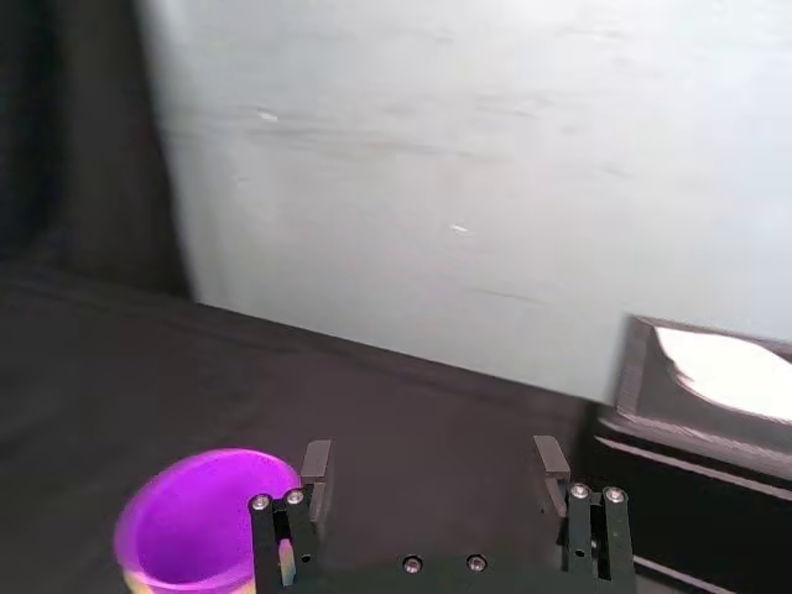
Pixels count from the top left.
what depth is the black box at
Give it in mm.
224 mm.
